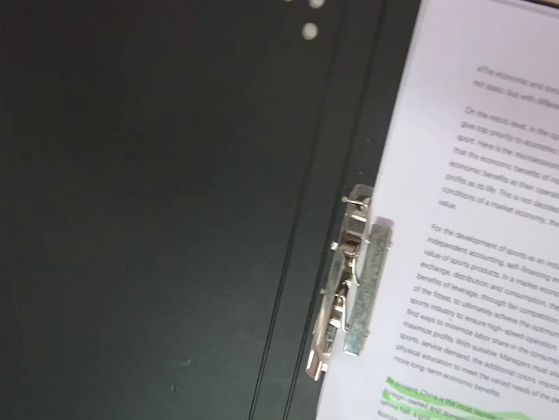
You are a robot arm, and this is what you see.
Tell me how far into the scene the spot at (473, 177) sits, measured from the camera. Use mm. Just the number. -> 186
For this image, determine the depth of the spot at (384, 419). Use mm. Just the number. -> 210
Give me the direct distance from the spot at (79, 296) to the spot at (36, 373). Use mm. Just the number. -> 57
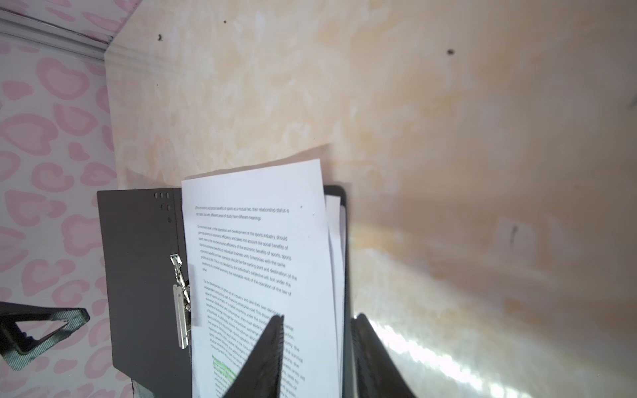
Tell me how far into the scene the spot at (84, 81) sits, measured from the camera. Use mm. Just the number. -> 483
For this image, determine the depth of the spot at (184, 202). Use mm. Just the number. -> 270
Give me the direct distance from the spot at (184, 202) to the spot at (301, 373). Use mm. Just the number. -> 217
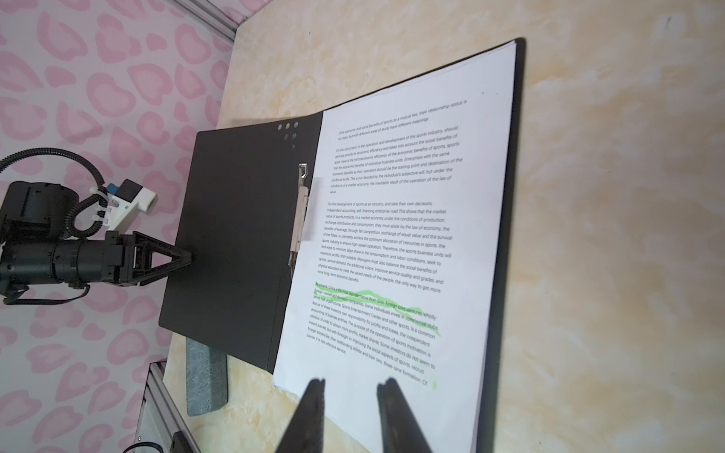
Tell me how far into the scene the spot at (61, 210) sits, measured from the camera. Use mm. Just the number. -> 374
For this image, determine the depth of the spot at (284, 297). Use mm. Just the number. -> 342
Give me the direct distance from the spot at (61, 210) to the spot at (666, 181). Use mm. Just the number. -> 613
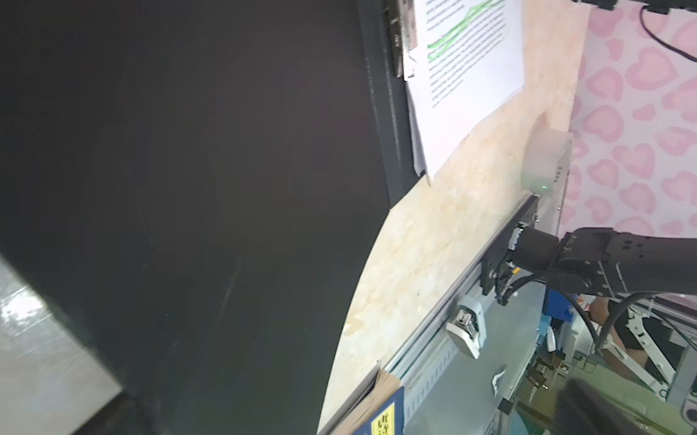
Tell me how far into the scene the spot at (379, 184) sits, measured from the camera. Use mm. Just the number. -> 326
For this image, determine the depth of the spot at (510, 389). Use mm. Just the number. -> 994
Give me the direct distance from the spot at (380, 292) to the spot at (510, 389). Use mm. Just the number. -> 763
